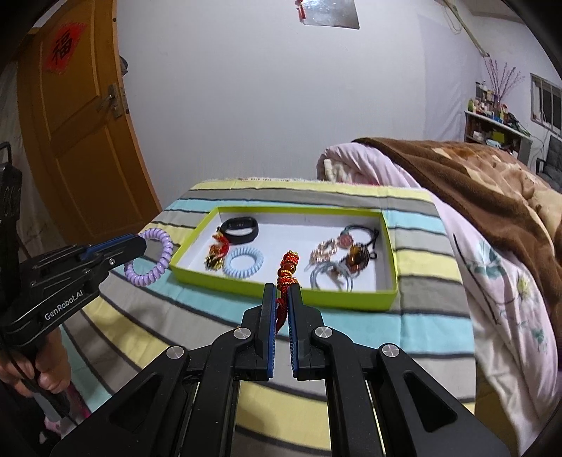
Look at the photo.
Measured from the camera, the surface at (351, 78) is 1070 millimeters away.
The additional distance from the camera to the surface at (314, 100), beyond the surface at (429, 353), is 989 millimeters.
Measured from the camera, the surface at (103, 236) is 1080 millimeters away.
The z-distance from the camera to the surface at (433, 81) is 1075 millimeters.
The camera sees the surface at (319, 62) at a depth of 989 millimeters.
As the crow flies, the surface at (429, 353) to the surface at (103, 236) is 1609 millimeters.
